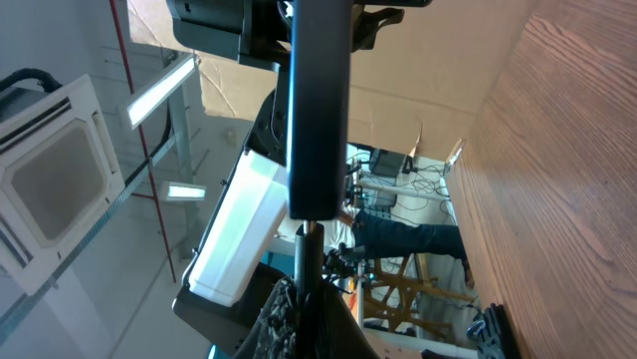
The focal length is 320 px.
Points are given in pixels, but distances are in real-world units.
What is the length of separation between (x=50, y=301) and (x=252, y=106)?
3.320 meters

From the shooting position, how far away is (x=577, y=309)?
1.265ft

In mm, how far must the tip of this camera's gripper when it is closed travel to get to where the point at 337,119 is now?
63

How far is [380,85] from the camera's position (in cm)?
73.5

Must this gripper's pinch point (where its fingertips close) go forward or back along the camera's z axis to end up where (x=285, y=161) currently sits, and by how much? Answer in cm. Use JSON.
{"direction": "forward", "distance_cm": 15.1}

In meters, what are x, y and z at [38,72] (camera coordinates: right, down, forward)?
(-1.743, -0.664, 2.011)

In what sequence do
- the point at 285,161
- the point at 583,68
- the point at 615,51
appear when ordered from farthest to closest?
the point at 583,68
the point at 615,51
the point at 285,161

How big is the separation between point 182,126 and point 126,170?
3.073 ft

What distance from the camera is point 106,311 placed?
360.3cm

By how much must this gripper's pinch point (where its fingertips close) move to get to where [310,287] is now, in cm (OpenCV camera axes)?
(-0.1, -0.9, -1.8)

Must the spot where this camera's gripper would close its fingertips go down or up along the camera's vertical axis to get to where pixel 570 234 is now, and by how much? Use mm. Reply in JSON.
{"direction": "down", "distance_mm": 39}

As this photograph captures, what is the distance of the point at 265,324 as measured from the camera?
0.066m

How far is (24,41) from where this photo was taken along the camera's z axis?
7.589 feet

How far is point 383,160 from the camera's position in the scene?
3458mm

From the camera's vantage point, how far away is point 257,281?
1.190ft

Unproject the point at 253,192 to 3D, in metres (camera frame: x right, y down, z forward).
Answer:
(-0.051, 0.012, 0.266)

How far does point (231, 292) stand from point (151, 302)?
4928 mm

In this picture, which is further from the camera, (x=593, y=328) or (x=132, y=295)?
(x=132, y=295)

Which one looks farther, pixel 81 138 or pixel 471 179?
pixel 81 138

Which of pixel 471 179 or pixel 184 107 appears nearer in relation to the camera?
pixel 471 179

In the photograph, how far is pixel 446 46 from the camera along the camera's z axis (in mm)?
666

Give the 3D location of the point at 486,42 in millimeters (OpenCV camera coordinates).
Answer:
(346, -275, 650)

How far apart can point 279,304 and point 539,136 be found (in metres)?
0.587

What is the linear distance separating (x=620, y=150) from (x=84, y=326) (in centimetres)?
430.3

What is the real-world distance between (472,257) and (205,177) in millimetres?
4940

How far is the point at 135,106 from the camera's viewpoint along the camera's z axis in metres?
2.616

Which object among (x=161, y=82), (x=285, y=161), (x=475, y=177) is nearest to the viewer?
(x=285, y=161)
